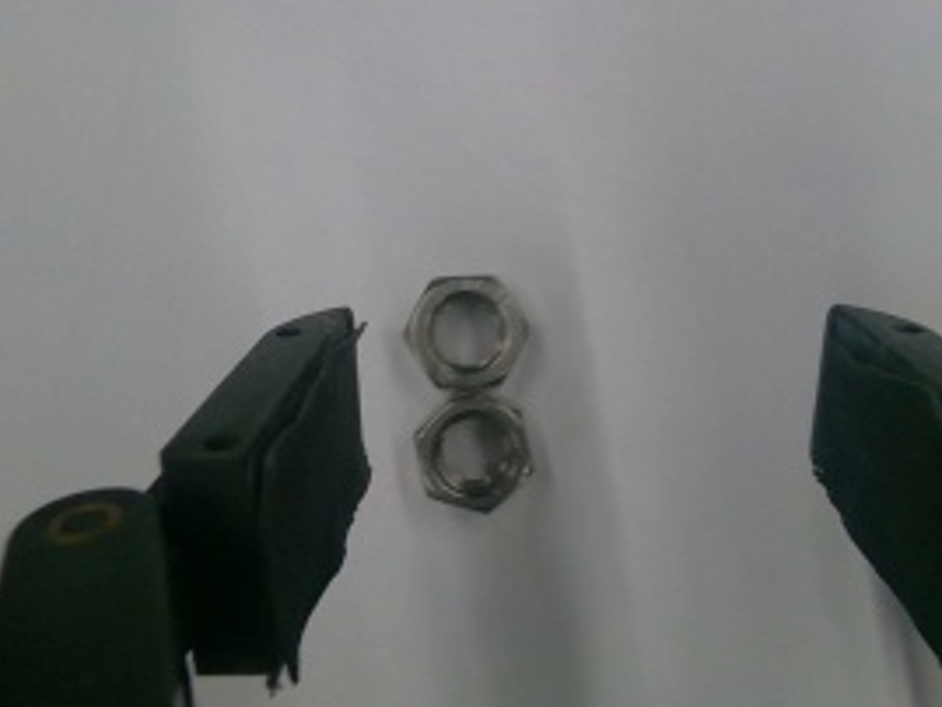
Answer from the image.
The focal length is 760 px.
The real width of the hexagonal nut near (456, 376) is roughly 2.2cm.
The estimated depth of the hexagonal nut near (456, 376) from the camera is 14.1cm.
